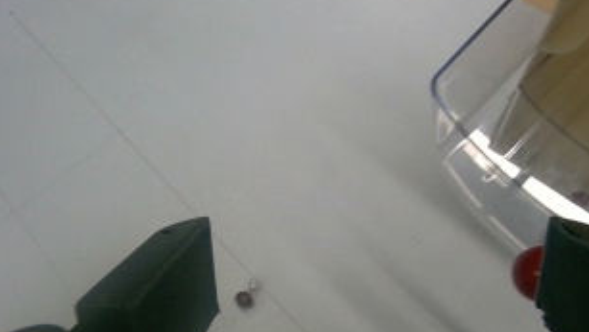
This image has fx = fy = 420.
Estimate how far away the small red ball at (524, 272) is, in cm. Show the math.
True size ≈ 1.3 cm
Opposite edges: (521, 292), (530, 247)
Apparent size = √((530 − 521)² + (292 − 247)²) = 46 px
Depth = focal length × true size ÷ apparent size = 420 × 1.3 ÷ 46 = 11.9 cm
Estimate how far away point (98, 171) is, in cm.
30.3
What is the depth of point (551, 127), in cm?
25.6
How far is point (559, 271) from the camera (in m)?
0.087
